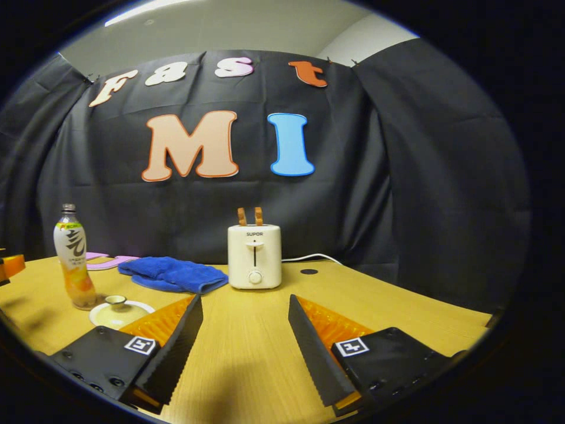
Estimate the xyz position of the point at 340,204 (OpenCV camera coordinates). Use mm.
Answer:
(219, -32, 685)

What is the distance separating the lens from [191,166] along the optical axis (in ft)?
2.021

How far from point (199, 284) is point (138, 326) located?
33.3 centimetres

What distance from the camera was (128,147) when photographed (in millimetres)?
542

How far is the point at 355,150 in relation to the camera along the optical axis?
0.686 m

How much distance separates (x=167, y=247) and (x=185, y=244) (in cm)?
7.7

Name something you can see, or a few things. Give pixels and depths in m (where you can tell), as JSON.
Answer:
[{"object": "bottle", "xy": [74, 265]}, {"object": "folded blue towel", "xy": [171, 274], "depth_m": 0.392}, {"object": "white toaster", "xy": [255, 257], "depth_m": 0.405}]

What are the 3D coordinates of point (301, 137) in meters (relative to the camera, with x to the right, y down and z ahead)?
(0.082, -0.329, 0.686)

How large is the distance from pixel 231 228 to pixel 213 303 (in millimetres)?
199

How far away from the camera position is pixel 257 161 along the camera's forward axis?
668 millimetres

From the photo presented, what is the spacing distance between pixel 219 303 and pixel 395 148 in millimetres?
824

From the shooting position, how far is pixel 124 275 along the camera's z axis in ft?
1.249

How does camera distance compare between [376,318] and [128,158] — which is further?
[128,158]

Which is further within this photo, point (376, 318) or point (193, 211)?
point (193, 211)

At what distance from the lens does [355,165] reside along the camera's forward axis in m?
0.688

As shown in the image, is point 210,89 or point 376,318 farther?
point 210,89

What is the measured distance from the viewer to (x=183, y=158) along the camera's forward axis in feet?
1.984

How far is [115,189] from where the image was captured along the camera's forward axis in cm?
53.4
